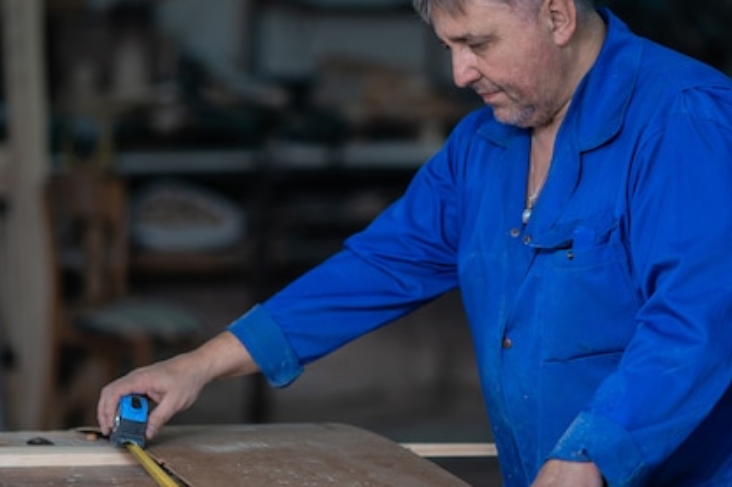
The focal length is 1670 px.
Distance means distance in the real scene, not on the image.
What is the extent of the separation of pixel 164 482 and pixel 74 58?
6004 millimetres

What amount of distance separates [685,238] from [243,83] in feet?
19.6

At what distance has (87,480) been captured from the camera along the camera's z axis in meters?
2.50

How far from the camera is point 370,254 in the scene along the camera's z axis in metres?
2.89

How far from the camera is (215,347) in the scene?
2.79 metres

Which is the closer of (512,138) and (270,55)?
(512,138)

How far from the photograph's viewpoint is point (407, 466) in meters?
2.59

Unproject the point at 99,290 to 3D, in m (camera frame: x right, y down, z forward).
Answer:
(-0.97, 0.17, 6.07)

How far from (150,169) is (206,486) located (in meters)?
6.03

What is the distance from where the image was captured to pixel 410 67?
9130 millimetres

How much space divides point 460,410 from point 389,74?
2.42 m

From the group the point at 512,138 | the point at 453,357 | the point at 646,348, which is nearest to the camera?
the point at 646,348

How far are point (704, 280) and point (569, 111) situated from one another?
436mm

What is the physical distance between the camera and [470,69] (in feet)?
8.06

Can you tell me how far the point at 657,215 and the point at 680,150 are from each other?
0.34 ft

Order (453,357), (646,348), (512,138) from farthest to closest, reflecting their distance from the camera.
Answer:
(453,357)
(512,138)
(646,348)

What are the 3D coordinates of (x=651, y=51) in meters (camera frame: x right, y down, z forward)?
(0.44, -0.29, 2.54)

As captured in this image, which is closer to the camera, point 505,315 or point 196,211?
point 505,315

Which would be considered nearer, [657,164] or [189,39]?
[657,164]

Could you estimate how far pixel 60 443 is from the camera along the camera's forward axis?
2.69 meters

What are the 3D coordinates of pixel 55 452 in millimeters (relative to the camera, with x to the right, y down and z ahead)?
(-480, 323, 2593)

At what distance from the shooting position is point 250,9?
8851mm

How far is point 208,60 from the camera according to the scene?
8506mm
